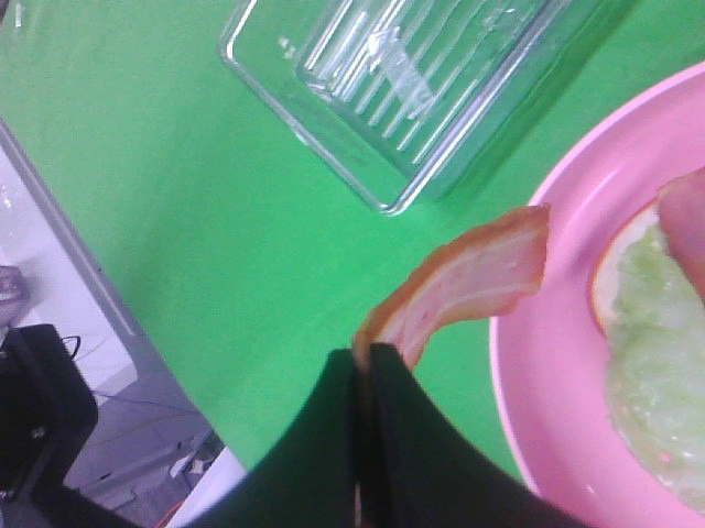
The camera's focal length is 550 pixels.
What margin of depth does pixel (119,455) have over pixel (422,468) in inches?
about 40.0 inches
Distance from camera to pixel (615,65): does it exceed 17 inches?
no
Ranking pixel (8,185) and pixel (219,492) by distance from the camera, which comes out farther?
pixel (8,185)
what depth is pixel (603,378) at
Give it in inches.
about 8.1 inches
Guess how far pixel (243,310) is from the lens. Give it in inches.
about 13.2 inches
